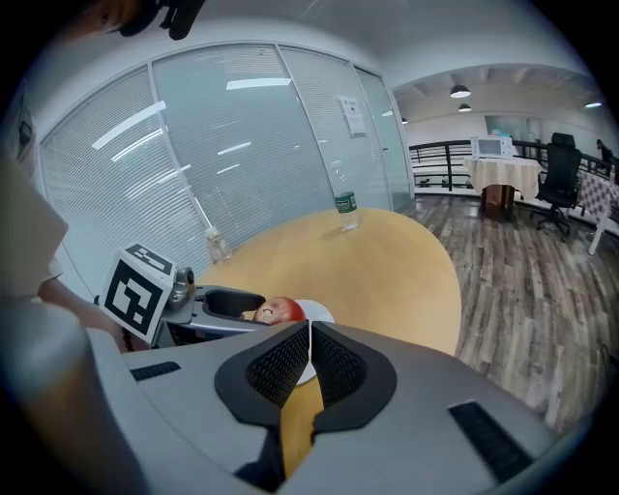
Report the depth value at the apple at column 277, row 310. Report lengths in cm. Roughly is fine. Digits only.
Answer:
18
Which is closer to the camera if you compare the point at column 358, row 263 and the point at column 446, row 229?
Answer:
point at column 358, row 263
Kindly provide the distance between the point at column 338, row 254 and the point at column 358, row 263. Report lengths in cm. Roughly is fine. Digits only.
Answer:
7
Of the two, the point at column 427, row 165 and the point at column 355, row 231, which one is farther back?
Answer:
point at column 427, row 165
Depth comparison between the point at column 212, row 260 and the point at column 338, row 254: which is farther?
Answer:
point at column 212, row 260
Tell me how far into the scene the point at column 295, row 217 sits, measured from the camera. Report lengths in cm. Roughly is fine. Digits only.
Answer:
118
